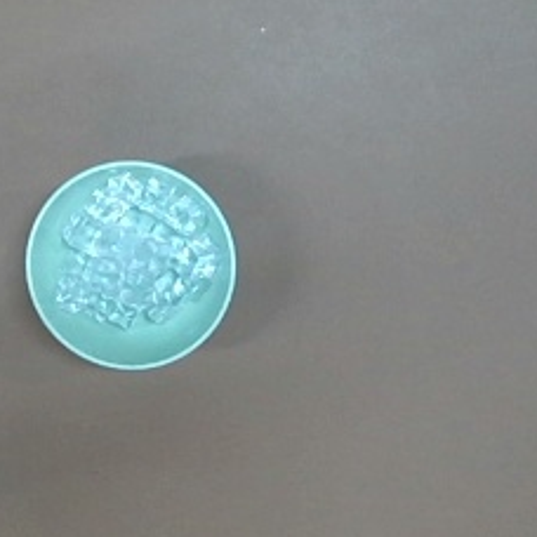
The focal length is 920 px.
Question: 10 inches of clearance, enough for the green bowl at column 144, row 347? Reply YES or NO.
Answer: YES

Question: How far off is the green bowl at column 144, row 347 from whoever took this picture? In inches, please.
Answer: 23.9 inches

